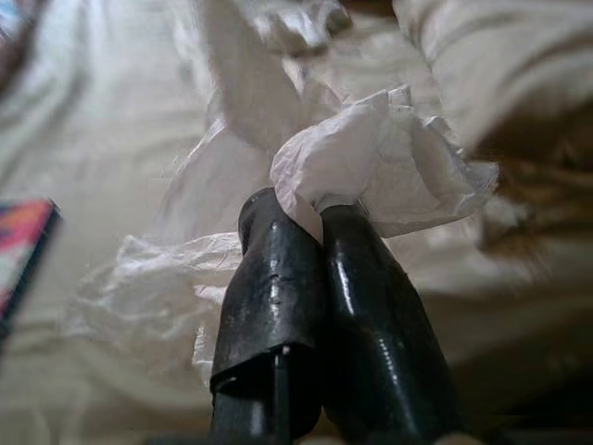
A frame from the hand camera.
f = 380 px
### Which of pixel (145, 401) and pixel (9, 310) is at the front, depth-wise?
pixel (145, 401)

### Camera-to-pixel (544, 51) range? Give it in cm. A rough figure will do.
about 35 centimeters

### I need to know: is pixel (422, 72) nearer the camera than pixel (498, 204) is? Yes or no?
no

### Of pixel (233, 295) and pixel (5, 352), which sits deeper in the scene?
pixel (5, 352)

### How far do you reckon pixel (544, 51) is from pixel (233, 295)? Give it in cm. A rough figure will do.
about 41 centimeters

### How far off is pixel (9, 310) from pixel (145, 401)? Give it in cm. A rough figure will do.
about 14 centimeters

